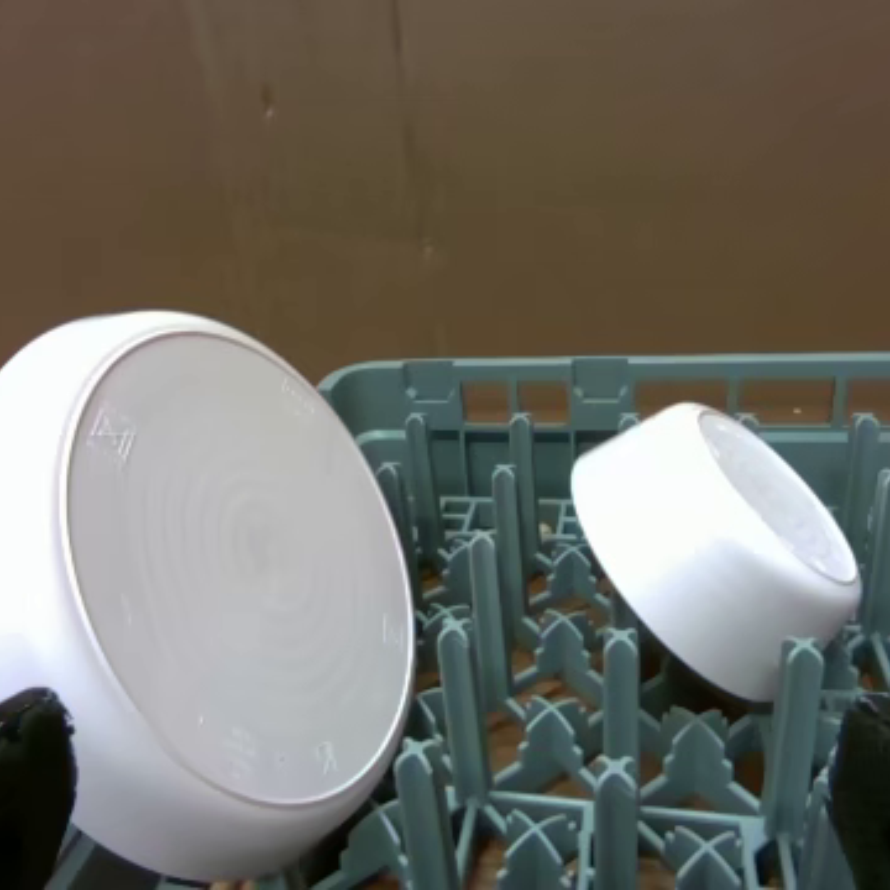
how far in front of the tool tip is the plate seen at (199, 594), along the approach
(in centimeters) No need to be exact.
12 centimeters.

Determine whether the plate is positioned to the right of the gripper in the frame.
No.

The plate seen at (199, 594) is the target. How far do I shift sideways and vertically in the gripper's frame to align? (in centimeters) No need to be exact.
Left: 7 centimeters, down: 6 centimeters.

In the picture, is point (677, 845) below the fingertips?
Yes.

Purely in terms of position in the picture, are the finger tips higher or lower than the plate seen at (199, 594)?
Lower.

